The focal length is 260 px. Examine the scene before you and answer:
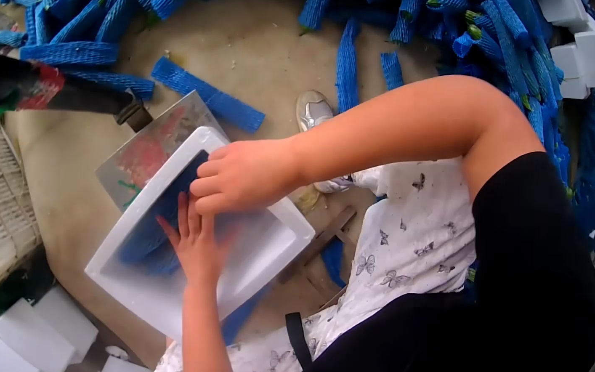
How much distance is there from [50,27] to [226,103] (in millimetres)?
544

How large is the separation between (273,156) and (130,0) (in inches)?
20.56

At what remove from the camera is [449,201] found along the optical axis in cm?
27.3

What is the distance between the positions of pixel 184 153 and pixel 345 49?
1.505ft

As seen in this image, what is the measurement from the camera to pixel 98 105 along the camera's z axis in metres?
0.383

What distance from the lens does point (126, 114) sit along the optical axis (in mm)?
416

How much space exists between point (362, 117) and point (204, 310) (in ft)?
1.060

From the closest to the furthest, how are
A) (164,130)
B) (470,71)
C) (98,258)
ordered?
(98,258)
(164,130)
(470,71)

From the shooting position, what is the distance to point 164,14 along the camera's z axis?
0.397m

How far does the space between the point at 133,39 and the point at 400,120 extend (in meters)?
0.602

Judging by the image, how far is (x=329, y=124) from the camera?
0.814ft

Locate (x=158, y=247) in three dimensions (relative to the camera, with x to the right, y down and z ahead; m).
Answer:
(-0.239, 0.113, 0.398)

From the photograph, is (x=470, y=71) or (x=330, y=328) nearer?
(x=330, y=328)

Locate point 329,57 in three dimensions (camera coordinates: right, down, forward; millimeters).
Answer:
(86, -304, 566)

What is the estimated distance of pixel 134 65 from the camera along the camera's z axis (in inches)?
18.57

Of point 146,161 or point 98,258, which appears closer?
point 98,258

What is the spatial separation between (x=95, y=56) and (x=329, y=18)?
54.9 centimetres

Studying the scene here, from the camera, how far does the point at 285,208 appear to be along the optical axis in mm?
376

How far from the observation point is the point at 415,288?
1.129 feet

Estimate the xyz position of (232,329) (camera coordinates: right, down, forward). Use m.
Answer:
(-0.157, 0.387, 0.598)

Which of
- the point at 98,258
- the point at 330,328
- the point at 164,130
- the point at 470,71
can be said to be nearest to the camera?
the point at 98,258

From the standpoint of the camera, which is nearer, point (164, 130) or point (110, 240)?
point (110, 240)

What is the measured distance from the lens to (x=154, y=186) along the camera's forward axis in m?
0.316
